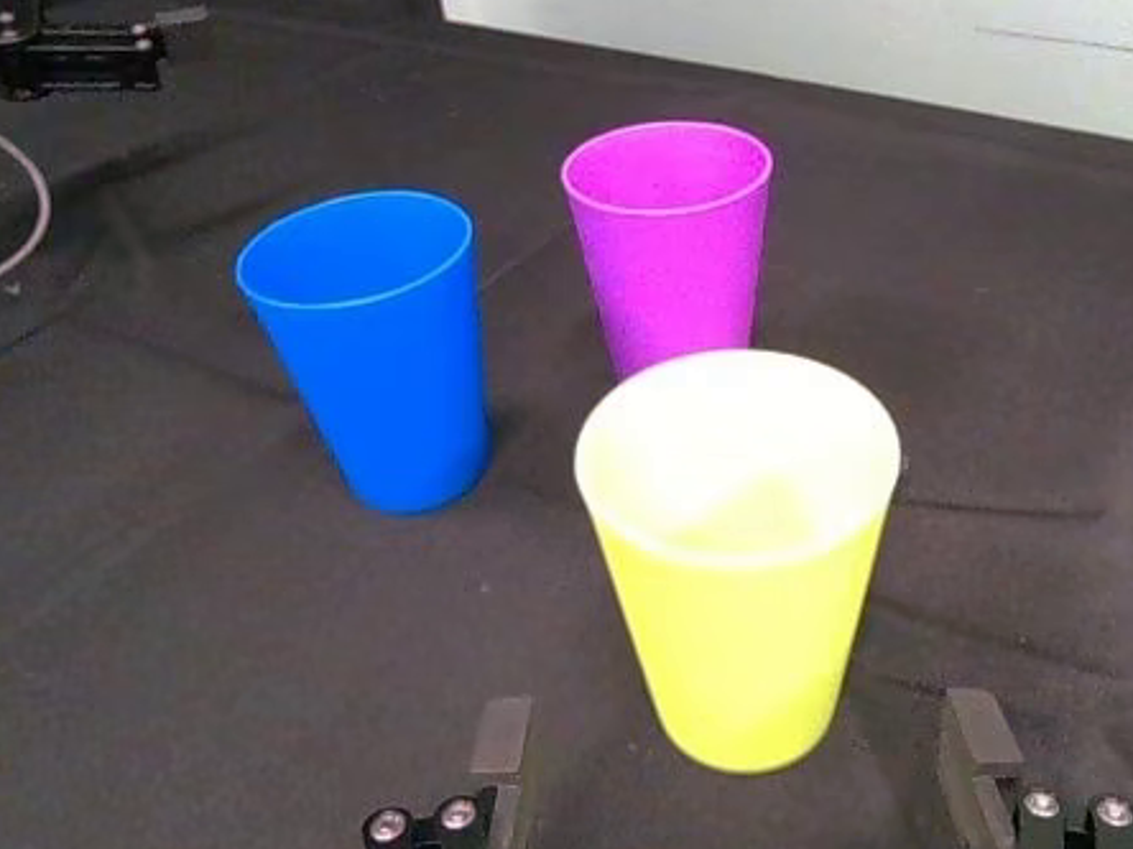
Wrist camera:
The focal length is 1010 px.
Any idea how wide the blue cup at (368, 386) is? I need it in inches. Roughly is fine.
2 inches
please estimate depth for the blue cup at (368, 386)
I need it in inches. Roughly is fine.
11 inches
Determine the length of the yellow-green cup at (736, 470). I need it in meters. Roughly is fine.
0.09 meters
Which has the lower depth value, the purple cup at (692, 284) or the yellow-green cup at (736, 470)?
the yellow-green cup
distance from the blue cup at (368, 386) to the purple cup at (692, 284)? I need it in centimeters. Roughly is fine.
10 centimeters
